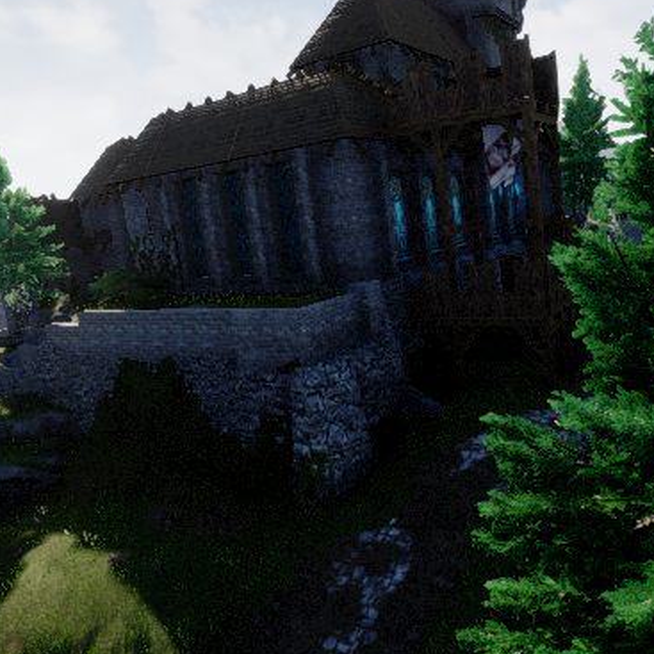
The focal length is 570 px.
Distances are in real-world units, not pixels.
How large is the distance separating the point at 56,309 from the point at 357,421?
21.2m

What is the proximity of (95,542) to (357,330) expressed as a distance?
11130mm

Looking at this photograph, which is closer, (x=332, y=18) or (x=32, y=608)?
(x=32, y=608)

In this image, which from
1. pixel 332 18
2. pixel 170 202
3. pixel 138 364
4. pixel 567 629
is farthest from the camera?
pixel 332 18

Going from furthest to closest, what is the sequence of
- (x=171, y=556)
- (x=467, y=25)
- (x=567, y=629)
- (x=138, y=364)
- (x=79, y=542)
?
(x=467, y=25) > (x=138, y=364) > (x=79, y=542) > (x=171, y=556) > (x=567, y=629)

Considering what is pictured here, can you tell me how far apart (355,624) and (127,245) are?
1167 inches

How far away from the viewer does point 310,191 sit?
2363cm

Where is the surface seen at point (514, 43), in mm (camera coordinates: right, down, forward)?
(6696, -10211, 19014)

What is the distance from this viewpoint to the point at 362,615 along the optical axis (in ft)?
47.4

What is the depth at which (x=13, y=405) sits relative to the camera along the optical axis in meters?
30.5

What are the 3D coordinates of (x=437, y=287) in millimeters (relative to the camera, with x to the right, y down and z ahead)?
(4699, -1706, 23402)

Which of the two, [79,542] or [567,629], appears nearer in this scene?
[567,629]

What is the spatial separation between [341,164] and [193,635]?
16406 mm

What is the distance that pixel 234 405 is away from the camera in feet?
73.3

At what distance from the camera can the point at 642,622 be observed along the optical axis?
152 inches

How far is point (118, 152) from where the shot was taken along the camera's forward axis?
38308 mm

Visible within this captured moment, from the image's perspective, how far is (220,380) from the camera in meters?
22.7

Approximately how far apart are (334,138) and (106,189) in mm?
15358

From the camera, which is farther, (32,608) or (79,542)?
(79,542)

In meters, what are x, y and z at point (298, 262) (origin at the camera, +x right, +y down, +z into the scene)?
(-1.10, -2.91, 25.41)

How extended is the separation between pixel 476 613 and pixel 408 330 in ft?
43.2

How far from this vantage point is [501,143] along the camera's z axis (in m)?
22.5

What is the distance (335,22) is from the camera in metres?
32.6
